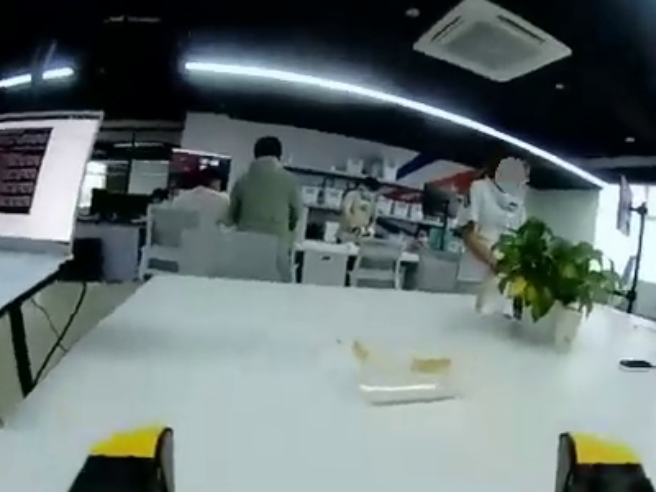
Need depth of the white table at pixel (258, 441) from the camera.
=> 0.330 m
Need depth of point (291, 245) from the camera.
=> 2.840 m
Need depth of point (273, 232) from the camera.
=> 2.620 m
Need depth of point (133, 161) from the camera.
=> 5.226 m
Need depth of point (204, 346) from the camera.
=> 0.577 m
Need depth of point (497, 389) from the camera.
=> 0.501 m
